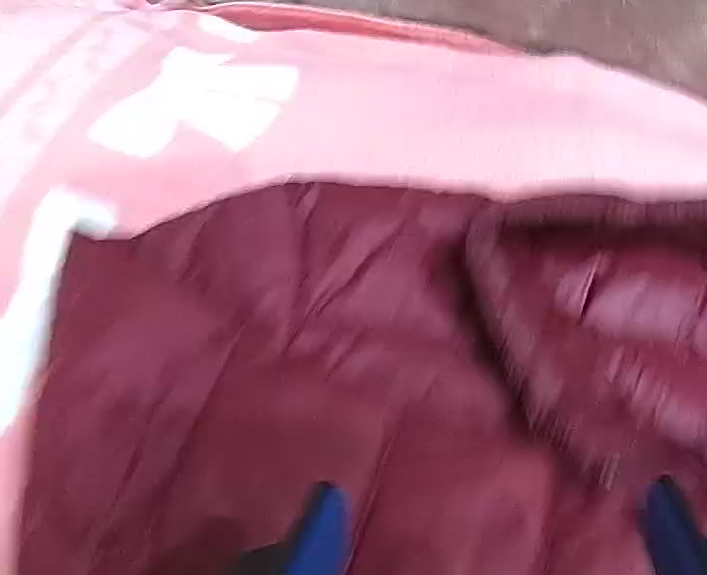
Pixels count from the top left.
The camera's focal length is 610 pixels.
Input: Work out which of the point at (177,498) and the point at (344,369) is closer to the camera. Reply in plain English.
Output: The point at (177,498) is closer to the camera.
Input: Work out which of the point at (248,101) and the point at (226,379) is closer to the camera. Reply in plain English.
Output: The point at (226,379) is closer to the camera.
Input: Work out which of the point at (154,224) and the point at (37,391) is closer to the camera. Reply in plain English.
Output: The point at (37,391) is closer to the camera.
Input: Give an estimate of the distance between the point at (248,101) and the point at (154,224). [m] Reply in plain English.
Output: It's about 0.098 m.
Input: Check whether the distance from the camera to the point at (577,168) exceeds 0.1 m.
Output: Yes.
